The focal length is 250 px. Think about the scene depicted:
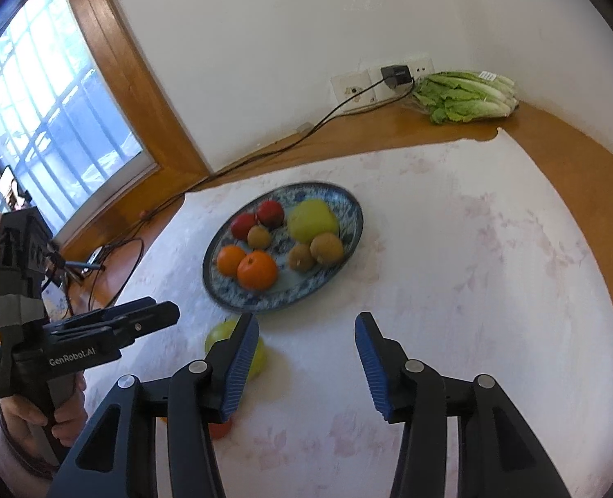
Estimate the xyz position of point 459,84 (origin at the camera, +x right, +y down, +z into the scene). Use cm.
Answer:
(27.2, -29.4, 31.5)

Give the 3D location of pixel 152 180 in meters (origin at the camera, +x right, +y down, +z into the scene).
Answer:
(-0.367, -0.165, 0.503)

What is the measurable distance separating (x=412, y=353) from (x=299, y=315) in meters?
0.094

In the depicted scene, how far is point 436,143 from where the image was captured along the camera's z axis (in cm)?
31.5

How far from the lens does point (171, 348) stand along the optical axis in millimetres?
220

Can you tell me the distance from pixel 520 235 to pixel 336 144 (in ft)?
1.096

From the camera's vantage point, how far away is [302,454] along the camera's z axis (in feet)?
0.398

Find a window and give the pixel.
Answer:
(42, 114)

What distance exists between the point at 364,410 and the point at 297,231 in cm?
15.2

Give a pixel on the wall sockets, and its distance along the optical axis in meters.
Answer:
(378,92), 0.484 meters

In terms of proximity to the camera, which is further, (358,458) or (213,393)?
(358,458)

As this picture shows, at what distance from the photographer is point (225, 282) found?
246 mm

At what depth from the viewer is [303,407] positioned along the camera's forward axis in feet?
0.479

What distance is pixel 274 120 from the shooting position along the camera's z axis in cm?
50.3

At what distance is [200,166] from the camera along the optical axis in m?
0.519

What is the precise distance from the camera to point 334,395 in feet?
0.477

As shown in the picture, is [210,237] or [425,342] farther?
[210,237]

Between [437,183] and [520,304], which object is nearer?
[520,304]

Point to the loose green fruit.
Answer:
(218, 335)
